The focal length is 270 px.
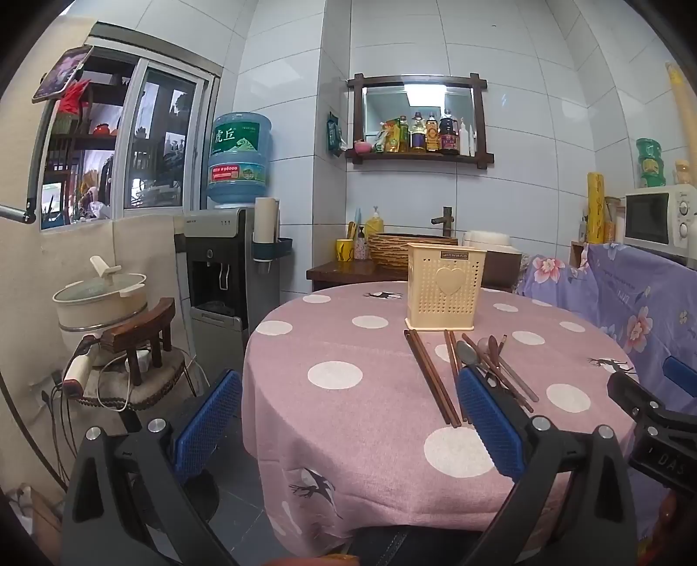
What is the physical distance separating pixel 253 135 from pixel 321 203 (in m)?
0.429

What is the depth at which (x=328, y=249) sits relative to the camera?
126.6 cm

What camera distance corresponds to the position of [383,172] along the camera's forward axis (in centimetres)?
132.0

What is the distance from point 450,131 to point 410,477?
1.353 meters

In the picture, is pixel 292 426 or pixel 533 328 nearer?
pixel 292 426

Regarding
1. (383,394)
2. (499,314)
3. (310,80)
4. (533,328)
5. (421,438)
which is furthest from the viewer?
(310,80)

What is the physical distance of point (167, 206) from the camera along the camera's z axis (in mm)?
928

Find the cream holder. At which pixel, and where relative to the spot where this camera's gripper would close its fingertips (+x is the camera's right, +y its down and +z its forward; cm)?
(445,286), offset (17.3, -4.5, 32.6)

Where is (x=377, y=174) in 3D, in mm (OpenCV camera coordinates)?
(150, -632, 1332)

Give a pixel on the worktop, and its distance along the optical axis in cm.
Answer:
[339,409], 26.8 cm

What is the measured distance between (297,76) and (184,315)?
47.80 inches

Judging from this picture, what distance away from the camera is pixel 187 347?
105.6 centimetres

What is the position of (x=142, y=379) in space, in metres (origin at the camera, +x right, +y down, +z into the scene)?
(-0.439, 0.184, 0.420)

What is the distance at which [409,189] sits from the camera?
1.299 meters

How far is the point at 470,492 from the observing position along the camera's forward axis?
150mm

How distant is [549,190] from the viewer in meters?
1.045

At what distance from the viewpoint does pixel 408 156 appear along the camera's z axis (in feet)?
3.900

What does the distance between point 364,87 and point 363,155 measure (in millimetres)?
470

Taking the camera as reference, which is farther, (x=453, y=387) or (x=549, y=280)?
(x=549, y=280)
